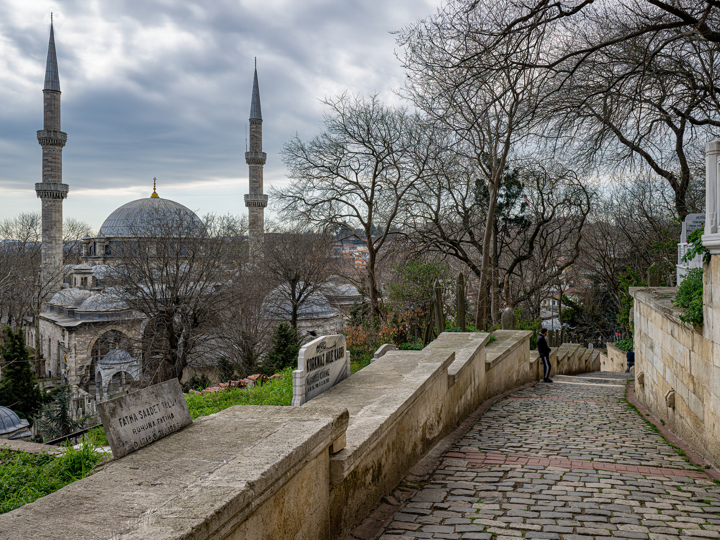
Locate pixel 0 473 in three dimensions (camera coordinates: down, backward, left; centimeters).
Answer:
(179, -480, 317)

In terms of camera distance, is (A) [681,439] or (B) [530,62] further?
(B) [530,62]

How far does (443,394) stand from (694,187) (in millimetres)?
19010

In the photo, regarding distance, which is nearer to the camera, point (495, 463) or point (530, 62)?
point (495, 463)

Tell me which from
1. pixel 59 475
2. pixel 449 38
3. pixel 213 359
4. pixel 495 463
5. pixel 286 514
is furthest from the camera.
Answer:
pixel 213 359

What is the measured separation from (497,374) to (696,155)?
14035 millimetres

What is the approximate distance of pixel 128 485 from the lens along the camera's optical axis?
2.08 metres

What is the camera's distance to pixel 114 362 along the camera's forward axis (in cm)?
3662

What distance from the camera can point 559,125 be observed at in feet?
37.6

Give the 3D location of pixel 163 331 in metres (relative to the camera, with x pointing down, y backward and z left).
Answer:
(2.72, -23.95, 8.67)

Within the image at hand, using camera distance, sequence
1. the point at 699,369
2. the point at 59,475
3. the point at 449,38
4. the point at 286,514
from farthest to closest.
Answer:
the point at 449,38, the point at 699,369, the point at 59,475, the point at 286,514

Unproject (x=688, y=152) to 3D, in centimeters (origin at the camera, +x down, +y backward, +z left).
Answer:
(-400, -1847, -1117)

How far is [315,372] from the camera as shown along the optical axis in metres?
4.40

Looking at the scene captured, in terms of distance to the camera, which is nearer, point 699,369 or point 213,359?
point 699,369

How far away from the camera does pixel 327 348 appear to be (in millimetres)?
4668

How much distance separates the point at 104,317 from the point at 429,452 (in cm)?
3937

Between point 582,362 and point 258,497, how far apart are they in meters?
23.1

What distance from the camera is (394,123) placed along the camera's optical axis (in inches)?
722

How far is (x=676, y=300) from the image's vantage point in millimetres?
7498

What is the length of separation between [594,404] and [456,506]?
7.22 metres

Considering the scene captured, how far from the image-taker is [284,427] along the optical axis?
2.80 m

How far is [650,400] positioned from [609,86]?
5.62 m

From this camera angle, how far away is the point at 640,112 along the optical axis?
517 inches
